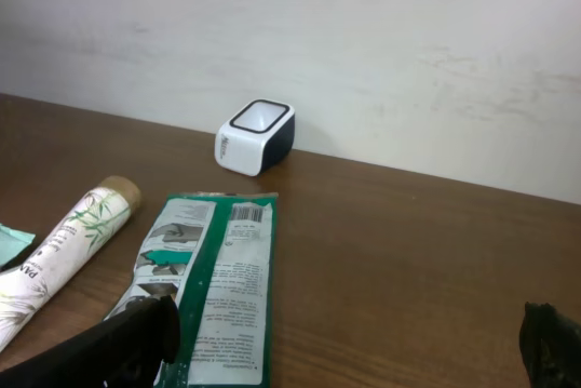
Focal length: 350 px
Input: How much approach distance remains between the fingertips and the green packet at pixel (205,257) (cm)? Number only.
Output: 20.9
Input: In this wrist-cam shot, is the green packet on the left or the right side of the fingers?
Output: left
